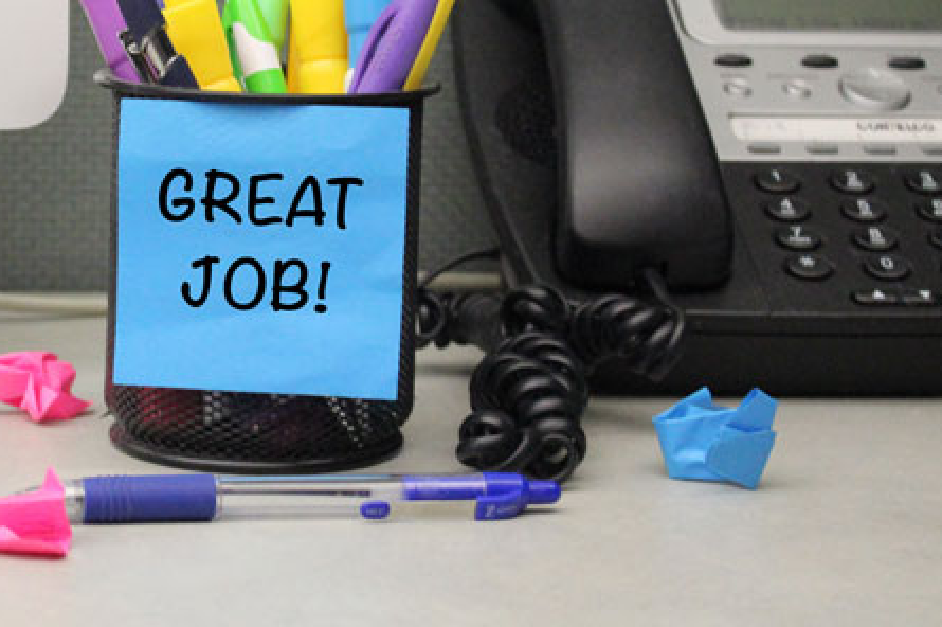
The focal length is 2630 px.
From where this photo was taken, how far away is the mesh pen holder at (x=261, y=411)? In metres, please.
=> 0.688 m
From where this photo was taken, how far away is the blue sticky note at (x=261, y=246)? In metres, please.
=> 0.684 m
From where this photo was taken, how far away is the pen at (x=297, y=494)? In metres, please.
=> 0.656 m
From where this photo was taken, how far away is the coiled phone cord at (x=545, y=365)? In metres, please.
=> 0.721 m
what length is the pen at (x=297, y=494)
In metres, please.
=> 0.123 m
